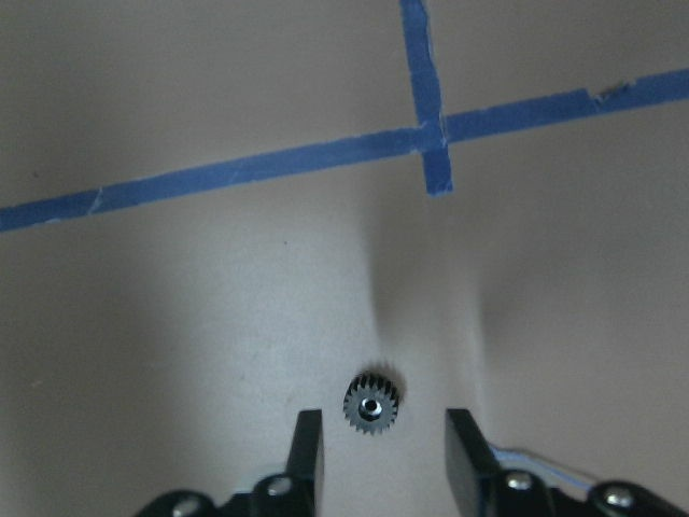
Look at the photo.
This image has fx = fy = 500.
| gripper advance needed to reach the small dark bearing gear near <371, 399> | 3.7 cm |
